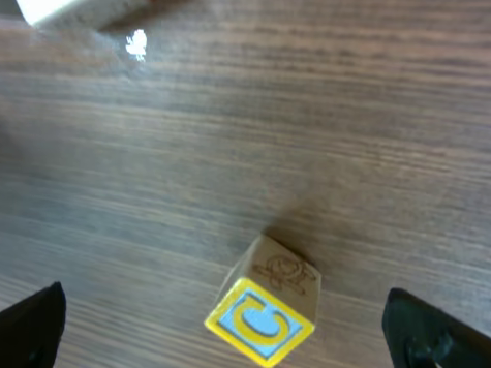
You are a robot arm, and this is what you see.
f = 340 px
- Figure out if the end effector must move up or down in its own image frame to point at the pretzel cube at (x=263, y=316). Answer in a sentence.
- In the wrist camera frame, the gripper points at the pretzel cube at (x=263, y=316) by going down.
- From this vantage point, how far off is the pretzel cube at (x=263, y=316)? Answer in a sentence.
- In camera coordinates, the pretzel cube at (x=263, y=316) has a depth of 111 mm.
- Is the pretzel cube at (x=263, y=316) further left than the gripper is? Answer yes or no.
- No.
